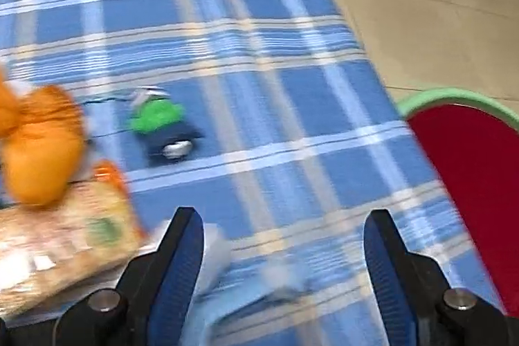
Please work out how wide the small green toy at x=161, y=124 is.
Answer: 27mm
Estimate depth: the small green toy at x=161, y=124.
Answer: 207mm
